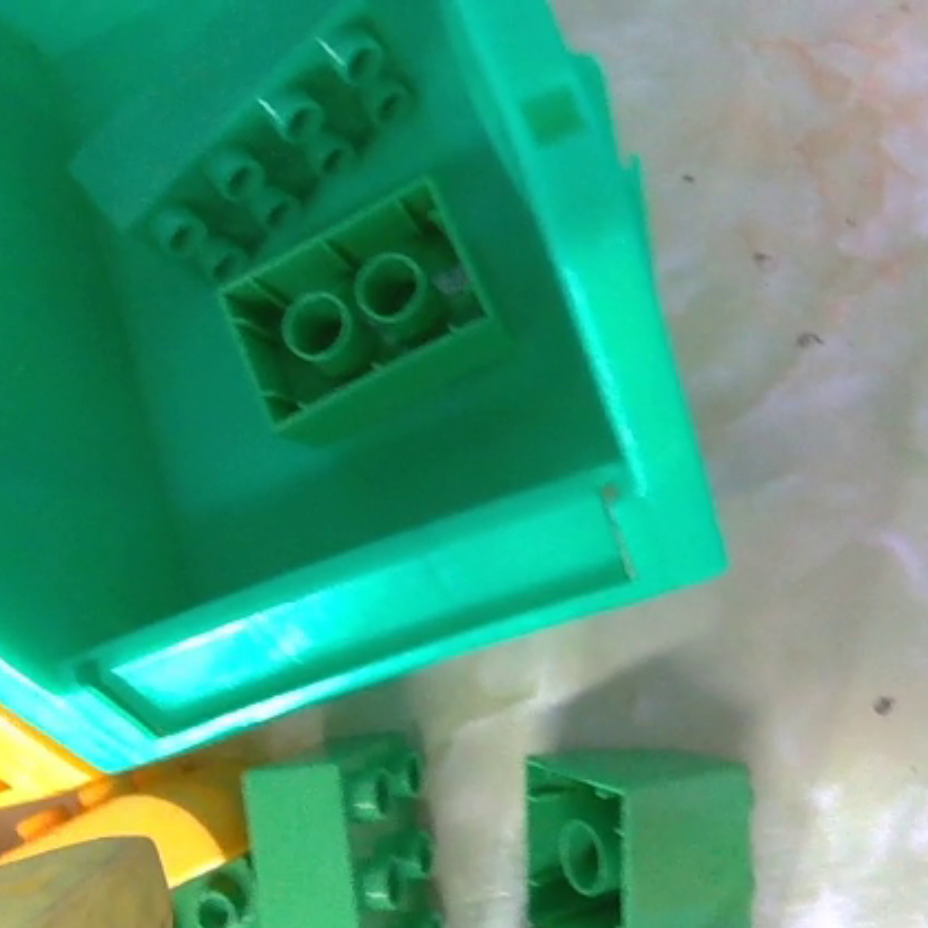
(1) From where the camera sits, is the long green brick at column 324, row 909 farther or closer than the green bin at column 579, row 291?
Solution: farther
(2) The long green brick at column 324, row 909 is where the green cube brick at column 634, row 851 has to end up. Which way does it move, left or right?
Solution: left
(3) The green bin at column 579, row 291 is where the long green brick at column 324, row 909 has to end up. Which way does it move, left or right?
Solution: right
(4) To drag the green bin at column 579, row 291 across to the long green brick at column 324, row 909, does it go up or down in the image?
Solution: down
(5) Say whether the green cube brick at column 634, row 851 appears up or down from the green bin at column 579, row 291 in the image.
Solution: down
